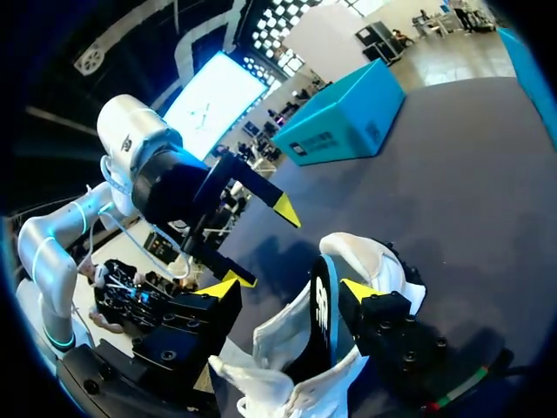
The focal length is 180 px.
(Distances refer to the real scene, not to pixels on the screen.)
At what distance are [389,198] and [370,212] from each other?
4.0 centimetres

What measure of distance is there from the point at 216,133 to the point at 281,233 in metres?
1.456

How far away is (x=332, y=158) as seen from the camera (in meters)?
0.474

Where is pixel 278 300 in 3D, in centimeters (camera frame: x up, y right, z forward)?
(-15.7, -2.3, 31.1)

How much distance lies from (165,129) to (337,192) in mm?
336

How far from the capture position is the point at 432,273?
0.148 meters

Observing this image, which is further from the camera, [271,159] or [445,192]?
[271,159]

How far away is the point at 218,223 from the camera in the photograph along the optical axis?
258.8cm

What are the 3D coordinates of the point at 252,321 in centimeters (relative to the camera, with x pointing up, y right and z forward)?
(-21.7, -7.6, 31.9)

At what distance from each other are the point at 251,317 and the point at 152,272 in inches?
145.96

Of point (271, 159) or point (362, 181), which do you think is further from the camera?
point (271, 159)

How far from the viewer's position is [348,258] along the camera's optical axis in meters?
0.119

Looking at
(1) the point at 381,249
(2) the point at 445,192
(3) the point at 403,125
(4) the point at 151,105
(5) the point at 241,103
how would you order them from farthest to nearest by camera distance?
(4) the point at 151,105 > (5) the point at 241,103 > (3) the point at 403,125 > (2) the point at 445,192 > (1) the point at 381,249

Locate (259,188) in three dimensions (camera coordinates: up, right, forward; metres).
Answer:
(0.027, -0.032, 0.187)

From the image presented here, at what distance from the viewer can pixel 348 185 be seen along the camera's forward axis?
0.365 meters

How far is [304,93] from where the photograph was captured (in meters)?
5.686

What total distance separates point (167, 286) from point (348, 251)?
12.740 ft

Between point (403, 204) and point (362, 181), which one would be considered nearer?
point (403, 204)

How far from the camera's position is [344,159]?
1.455 feet

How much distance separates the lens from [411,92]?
376 millimetres

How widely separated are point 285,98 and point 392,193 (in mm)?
6881

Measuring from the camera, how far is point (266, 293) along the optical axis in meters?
0.348

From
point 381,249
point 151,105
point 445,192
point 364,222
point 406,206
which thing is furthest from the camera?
point 151,105
